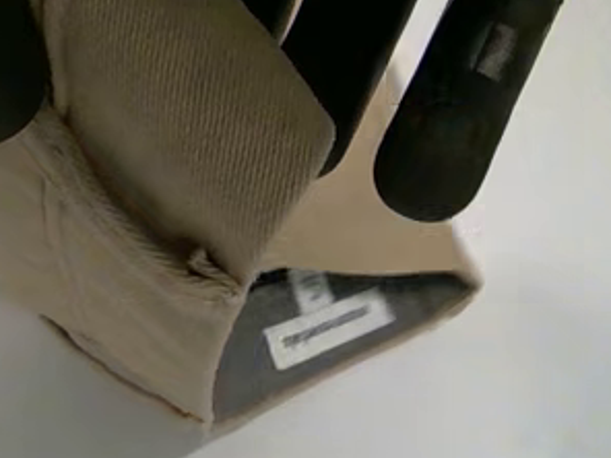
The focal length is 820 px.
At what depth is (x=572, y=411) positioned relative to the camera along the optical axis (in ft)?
1.45

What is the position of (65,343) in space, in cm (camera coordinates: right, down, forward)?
(-8.4, 4.0, 27.8)

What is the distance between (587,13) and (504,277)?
1.061ft

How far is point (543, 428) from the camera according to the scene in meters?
0.42

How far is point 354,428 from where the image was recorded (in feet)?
1.13

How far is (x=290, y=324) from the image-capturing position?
340mm

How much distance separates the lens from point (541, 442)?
0.42 meters

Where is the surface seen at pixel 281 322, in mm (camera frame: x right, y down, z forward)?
(-10, 38, 336)

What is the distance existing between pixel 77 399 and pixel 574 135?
1.352 feet

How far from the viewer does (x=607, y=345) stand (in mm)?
489

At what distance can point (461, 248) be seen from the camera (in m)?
0.43

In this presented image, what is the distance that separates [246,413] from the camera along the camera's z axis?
1.027 ft

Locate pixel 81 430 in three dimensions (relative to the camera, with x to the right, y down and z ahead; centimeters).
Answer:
(-7.6, 6.8, 27.0)

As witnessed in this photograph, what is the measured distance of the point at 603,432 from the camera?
0.45 m

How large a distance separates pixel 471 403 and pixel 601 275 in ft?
0.54
